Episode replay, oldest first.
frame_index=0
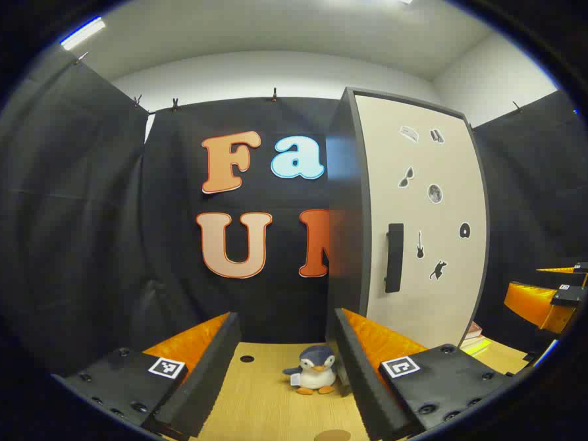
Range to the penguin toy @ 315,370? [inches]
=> It's roughly 16.8 inches from the lens.
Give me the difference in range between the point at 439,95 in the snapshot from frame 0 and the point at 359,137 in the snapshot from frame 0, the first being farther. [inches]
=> 27.9 inches.
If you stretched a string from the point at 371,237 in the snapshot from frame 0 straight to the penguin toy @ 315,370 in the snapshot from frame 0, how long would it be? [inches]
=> Around 16.9 inches, point to point.
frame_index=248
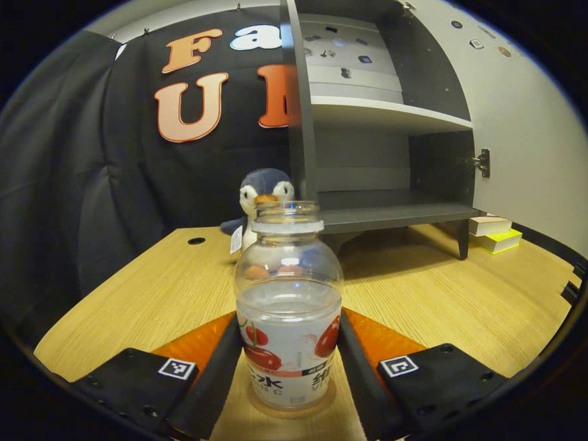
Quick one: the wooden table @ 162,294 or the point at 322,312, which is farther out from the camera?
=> The wooden table @ 162,294 is further away.
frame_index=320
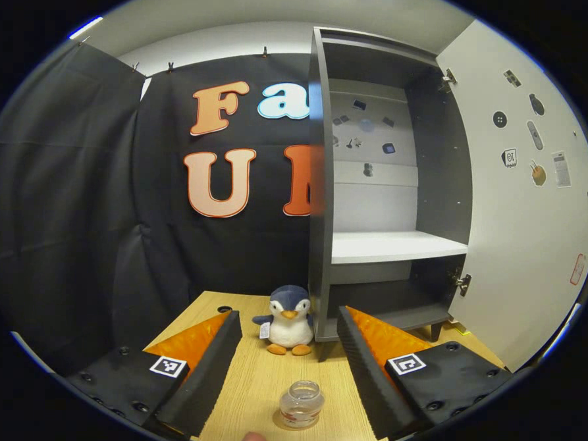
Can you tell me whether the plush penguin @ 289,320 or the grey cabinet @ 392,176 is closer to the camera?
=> The plush penguin is closer to the camera.
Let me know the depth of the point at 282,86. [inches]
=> That's 32.1 inches.
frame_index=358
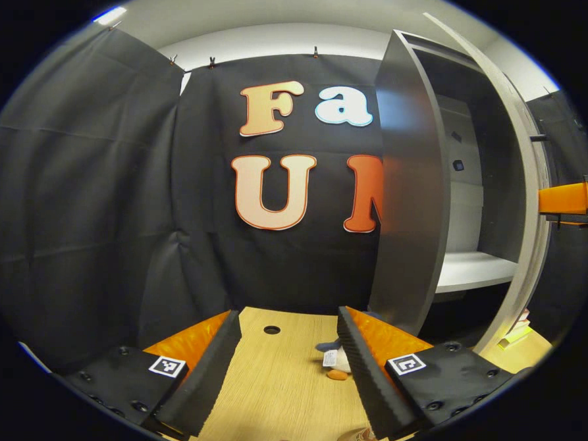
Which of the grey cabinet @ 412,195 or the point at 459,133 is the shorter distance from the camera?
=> The grey cabinet @ 412,195 is closer.
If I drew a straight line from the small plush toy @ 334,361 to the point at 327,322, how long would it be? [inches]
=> That's roughly 12.2 inches.
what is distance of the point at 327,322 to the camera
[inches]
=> Depth: 27.5 inches.
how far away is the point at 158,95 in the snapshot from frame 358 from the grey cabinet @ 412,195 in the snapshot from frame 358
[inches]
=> They're about 39.5 inches apart.
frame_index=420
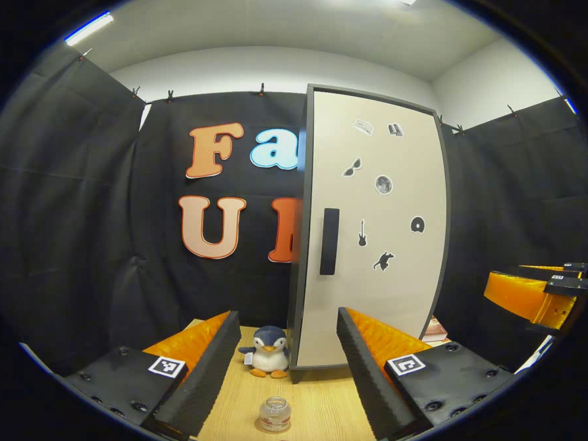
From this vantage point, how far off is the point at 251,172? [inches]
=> I'd say 36.7 inches.
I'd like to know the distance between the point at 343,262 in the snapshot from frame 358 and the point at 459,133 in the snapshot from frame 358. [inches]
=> approx 27.2 inches
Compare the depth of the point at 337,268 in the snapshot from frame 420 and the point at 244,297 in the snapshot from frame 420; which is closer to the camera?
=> Looks like the point at 337,268 in the snapshot from frame 420.
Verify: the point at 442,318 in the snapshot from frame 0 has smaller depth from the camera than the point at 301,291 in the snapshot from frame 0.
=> Yes
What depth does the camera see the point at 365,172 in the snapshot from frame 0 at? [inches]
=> It's about 15.1 inches away.
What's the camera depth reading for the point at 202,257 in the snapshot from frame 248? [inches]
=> The depth is 19.6 inches.
